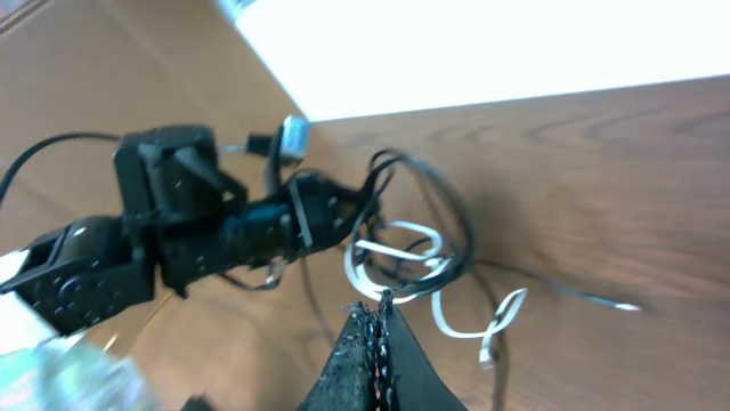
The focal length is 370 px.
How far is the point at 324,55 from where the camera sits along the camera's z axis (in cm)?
91.6

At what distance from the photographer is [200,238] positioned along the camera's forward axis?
0.29 metres

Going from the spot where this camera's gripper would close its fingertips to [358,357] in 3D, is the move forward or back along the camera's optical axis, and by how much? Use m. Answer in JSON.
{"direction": "back", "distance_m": 0.024}

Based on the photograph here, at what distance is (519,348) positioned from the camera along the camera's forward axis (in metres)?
0.42

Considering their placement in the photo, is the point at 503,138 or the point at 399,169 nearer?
the point at 503,138

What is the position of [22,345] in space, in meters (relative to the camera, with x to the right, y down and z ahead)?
(-0.227, 0.094, 0.245)

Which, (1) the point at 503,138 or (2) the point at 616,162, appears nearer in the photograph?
(2) the point at 616,162

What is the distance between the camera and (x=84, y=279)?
0.25m

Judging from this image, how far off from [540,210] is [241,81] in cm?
83.0

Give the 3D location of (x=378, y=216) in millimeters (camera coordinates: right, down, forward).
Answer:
(17, 13, 383)

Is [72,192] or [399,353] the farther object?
[72,192]

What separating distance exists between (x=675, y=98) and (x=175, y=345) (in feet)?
3.26

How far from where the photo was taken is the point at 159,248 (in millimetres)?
279

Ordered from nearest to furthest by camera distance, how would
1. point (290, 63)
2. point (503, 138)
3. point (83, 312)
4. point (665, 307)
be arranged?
point (83, 312) → point (665, 307) → point (503, 138) → point (290, 63)

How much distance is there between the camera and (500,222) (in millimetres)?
546

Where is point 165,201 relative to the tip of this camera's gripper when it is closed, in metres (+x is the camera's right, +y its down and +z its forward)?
(-0.140, -0.036, 0.169)

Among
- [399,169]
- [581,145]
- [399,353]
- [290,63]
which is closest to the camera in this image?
[399,353]

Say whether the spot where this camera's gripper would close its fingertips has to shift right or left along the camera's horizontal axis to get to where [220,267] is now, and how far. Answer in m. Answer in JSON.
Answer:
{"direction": "left", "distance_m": 0.114}

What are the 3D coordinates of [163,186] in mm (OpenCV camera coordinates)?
(-139, -12, 259)

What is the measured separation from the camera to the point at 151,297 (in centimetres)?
27.2

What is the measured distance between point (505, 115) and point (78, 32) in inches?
34.64

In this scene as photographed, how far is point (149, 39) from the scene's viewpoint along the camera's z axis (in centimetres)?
84.7

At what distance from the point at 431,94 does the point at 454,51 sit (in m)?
0.13

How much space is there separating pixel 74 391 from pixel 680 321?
109.8 centimetres

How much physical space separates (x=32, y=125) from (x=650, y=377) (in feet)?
3.43

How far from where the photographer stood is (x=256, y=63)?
3.385ft

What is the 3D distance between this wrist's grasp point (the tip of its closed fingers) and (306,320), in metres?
0.56
